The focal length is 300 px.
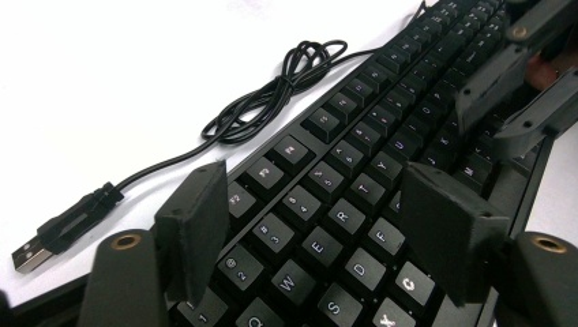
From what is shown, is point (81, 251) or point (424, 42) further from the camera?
point (424, 42)

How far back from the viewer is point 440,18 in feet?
0.818

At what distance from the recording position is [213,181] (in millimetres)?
86

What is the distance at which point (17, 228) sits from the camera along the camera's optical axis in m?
0.131

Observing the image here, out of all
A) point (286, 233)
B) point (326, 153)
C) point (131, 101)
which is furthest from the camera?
point (131, 101)

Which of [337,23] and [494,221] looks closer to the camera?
[494,221]

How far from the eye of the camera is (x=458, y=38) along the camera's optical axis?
9.27 inches

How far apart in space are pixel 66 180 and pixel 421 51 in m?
0.243

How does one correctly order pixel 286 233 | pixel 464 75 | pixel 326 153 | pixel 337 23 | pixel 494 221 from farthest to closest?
1. pixel 337 23
2. pixel 464 75
3. pixel 326 153
4. pixel 286 233
5. pixel 494 221

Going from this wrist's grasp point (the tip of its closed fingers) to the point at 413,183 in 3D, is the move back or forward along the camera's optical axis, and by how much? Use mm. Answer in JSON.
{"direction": "back", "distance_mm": 30}

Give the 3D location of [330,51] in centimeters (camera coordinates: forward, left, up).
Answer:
(23.8, -3.3, 9.1)

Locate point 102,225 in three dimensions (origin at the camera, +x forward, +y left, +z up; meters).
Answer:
(0.137, 0.087, -0.029)

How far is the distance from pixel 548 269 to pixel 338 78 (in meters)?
0.186

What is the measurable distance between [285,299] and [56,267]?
98 mm

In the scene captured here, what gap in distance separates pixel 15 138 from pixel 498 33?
0.352 m

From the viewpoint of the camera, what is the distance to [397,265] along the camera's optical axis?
129mm

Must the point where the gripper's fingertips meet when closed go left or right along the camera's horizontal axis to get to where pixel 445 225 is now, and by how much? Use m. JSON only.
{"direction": "right", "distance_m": 0.028}

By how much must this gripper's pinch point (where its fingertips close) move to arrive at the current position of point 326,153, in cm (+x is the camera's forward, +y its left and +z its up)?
(4.2, -1.0, 1.3)

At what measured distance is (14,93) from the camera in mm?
173

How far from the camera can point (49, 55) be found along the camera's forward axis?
19.5 cm

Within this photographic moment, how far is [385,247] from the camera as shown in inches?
5.03

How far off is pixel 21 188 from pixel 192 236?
0.424 feet

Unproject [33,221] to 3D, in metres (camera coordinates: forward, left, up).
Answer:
(0.134, 0.116, -0.026)

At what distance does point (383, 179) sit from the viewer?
149 mm

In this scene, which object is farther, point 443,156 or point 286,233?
point 443,156

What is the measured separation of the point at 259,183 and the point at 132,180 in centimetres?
6.3

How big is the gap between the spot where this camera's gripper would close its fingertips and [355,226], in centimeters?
3.4
